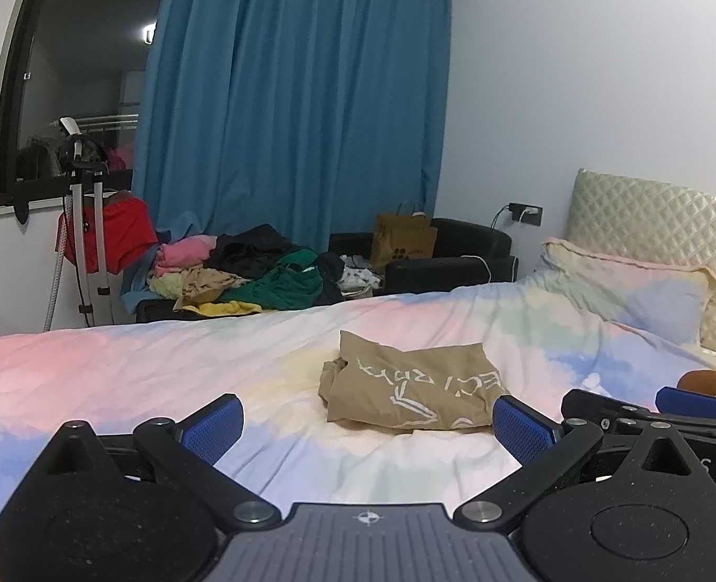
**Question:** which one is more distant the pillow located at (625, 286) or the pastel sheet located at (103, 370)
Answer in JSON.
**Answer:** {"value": "pillow"}

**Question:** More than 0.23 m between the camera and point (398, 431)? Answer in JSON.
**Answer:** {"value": true}

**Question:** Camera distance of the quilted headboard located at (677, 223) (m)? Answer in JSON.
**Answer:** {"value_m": 0.918}

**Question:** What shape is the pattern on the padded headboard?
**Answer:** Diamonds

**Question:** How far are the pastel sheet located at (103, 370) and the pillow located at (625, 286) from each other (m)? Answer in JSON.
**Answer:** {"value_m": 1.295}

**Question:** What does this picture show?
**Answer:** A bedroom seen from a gripper's camera, with a brown garment lying on a pastel bed, a pile of clothes on a black sofa and a blue curtain behind.

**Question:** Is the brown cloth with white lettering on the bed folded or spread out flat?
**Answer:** Folded

